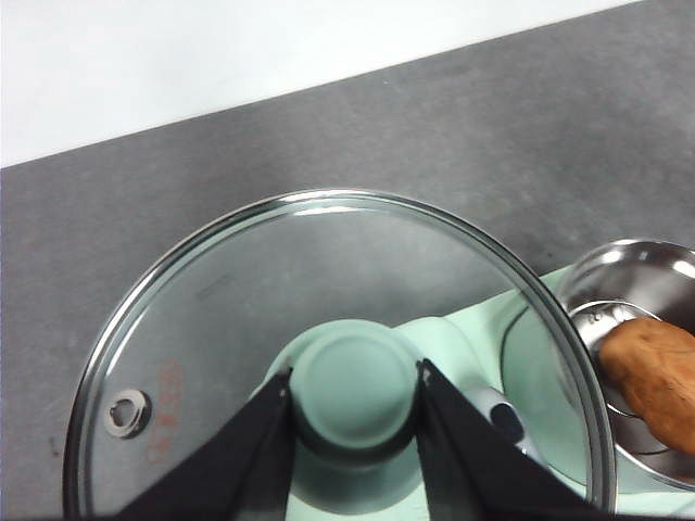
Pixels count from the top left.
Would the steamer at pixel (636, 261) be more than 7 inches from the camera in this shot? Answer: yes
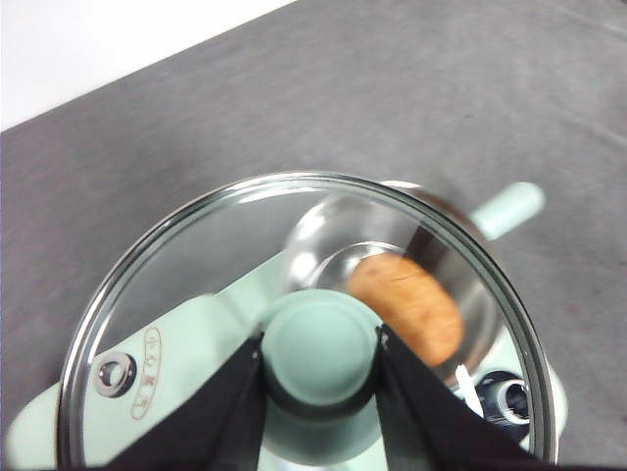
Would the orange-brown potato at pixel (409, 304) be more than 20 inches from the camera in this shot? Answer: no
